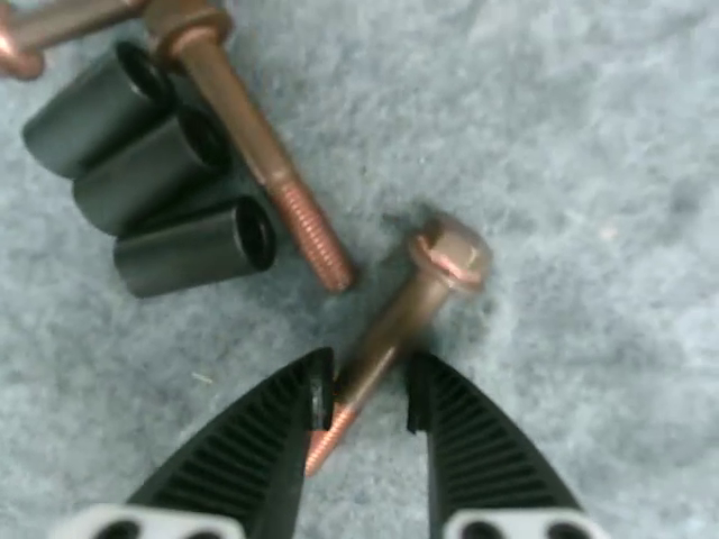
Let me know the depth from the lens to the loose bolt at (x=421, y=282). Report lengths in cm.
Roughly 11.8 centimeters from the viewpoint.

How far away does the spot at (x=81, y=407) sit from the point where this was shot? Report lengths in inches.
That's 5.9 inches.

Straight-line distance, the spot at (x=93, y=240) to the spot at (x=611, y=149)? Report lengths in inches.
Roughly 5.2 inches.

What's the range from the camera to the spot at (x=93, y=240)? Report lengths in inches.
Depth: 5.5 inches.

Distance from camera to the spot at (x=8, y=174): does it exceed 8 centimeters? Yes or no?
Yes.

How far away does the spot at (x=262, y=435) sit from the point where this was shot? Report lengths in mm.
It's about 97 millimeters away.

